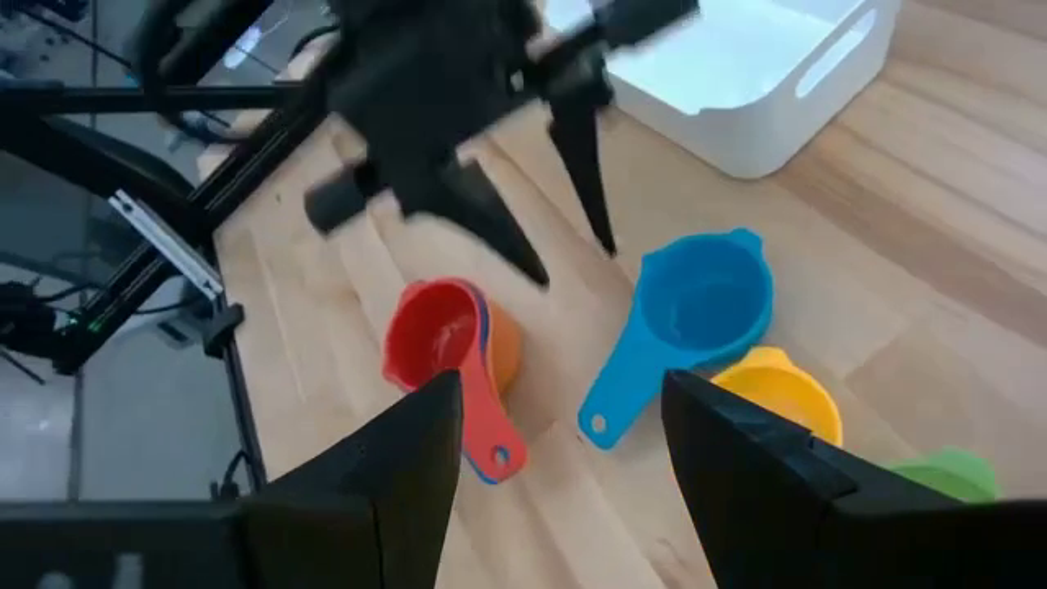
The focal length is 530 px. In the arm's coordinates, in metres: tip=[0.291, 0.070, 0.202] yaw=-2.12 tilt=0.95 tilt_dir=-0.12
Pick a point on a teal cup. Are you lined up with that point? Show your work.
Teal cup: pixel (704, 303)
Spot straight below the gripper: (750, 497)
Offset right in the image ≈ -0.005 m
Offset up in the image ≈ 0.110 m
Image right, in the arm's axes = (cos(yaw), sin(yaw)) = (cos(-2.12), sin(-2.12)) = (-0.522, -0.853)
Image up, in the arm's axes = (-sin(yaw), cos(yaw)) = (0.853, -0.522)
Move = offset right × image right + offset up × image up = -0.005 × (-0.522, -0.853) + 0.110 × (0.853, -0.522) = (0.096, -0.053) m
Goal = tip + move = (0.291, 0.070) + (0.096, -0.053) = (0.387, 0.017) m
Distance to move = √(0.096² + (-0.053)²) = 0.110 m
Lined up (within 0.02 m)? 0.110 ≥ 0.02, so no
